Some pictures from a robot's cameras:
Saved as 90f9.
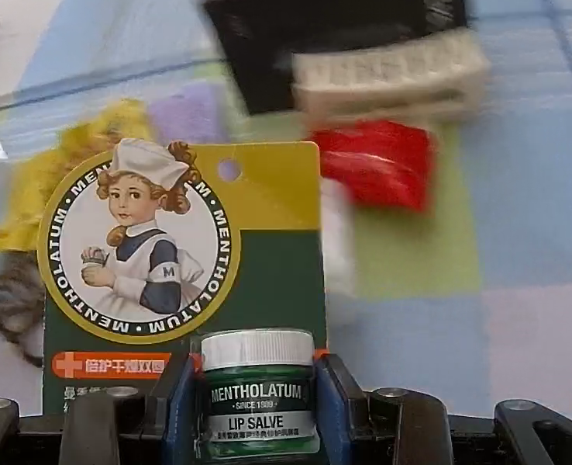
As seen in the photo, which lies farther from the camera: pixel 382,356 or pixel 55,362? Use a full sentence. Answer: Looking at pixel 382,356 and pixel 55,362, the one further back is pixel 382,356.
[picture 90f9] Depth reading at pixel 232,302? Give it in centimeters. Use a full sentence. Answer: Relative to the camera, pixel 232,302 sits at a depth of 14.5 cm.
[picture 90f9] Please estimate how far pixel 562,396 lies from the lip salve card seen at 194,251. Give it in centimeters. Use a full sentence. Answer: The segment joining pixel 562,396 and the lip salve card seen at 194,251 has a length of 14.7 cm.
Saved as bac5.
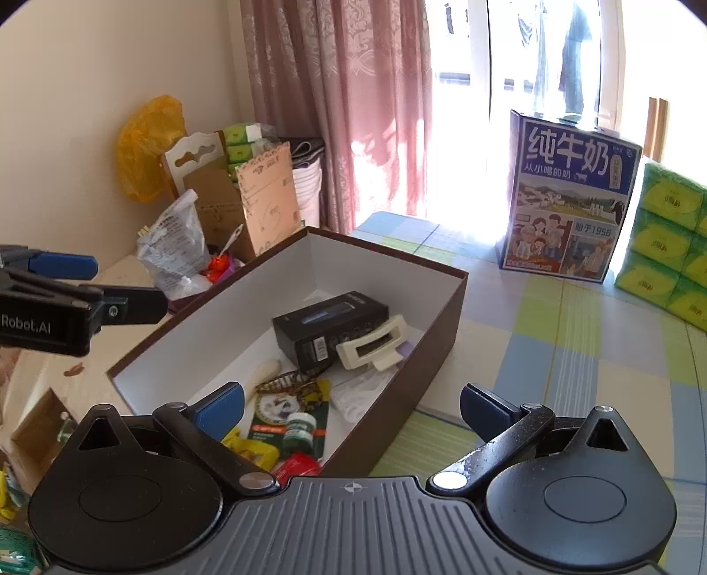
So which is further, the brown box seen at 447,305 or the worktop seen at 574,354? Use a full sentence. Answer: Of the pair the brown box seen at 447,305 and the worktop seen at 574,354, the one farther out is the worktop.
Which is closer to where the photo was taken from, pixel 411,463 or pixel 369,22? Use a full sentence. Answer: Of pixel 411,463 and pixel 369,22, the lower depth value goes to pixel 411,463.
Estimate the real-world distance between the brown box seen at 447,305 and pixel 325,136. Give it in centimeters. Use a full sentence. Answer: The vector from the brown box seen at 447,305 to pixel 325,136 has a length of 142.5 cm.
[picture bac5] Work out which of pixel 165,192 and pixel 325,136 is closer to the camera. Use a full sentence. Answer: Between pixel 165,192 and pixel 325,136, the one closer to the camera is pixel 165,192.
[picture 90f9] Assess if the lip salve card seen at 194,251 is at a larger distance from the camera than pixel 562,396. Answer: nope
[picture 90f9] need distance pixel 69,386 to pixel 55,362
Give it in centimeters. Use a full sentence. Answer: Going straight from pixel 69,386 to pixel 55,362 covers 0.7 cm.
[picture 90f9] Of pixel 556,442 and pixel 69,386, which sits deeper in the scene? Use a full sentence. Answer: Of pixel 556,442 and pixel 69,386, the more remote from the camera is pixel 69,386.
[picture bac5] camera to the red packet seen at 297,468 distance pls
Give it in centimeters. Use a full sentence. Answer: Looking through the camera, the red packet seen at 297,468 is about 28.7 cm away.
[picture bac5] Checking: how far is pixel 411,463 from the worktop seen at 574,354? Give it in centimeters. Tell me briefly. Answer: Straight-line distance, pixel 411,463 to the worktop seen at 574,354: 28.3 cm.
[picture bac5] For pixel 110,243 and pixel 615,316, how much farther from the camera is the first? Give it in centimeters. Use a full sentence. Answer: Pixel 110,243 is farther from the camera than pixel 615,316 by 81.7 cm.
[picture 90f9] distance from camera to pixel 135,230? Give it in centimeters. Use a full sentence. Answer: Relative to the camera, pixel 135,230 sits at a depth of 14.8 cm.
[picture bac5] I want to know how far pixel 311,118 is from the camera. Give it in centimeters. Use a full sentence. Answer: Relative to the camera, pixel 311,118 sits at a depth of 149.6 cm.
